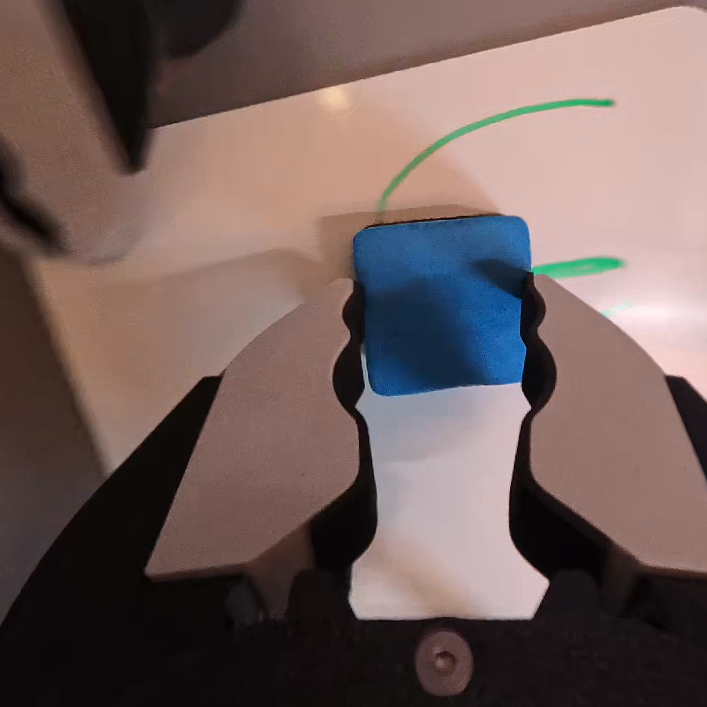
From this vantage point, how far off is point [307, 374]? About 0.097 m.
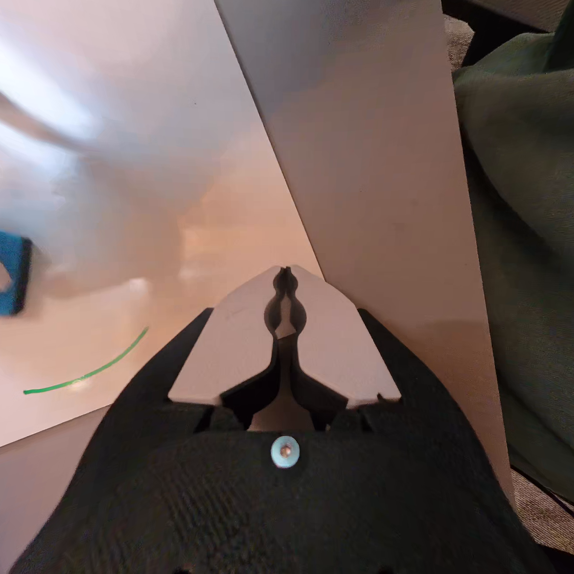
From this vantage point, how far off is point [208, 390]? About 0.065 m.
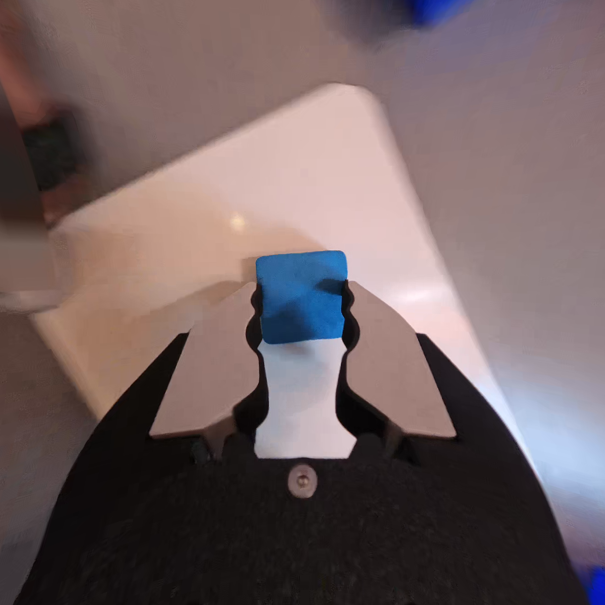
From this vantage point, how far off is point [409, 351]? About 0.085 m.
